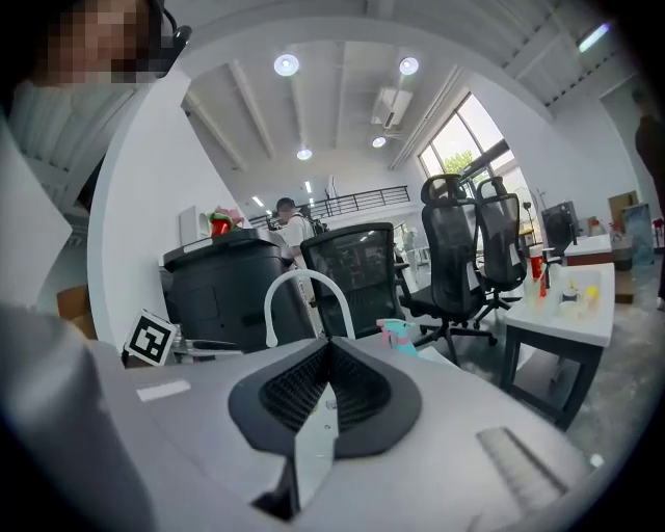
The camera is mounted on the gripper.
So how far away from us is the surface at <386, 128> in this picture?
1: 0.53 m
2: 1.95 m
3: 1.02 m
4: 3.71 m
4
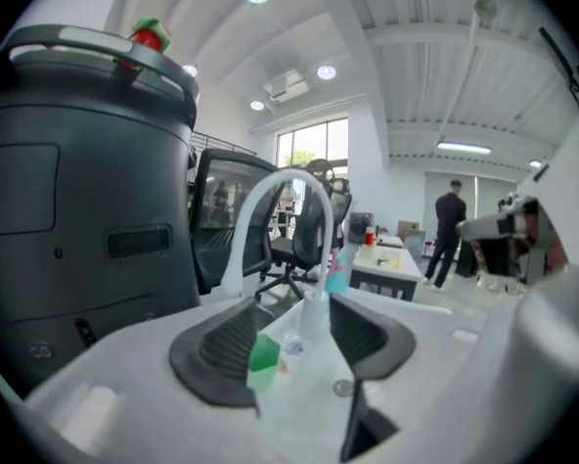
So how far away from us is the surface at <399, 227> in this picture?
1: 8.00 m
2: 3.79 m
2
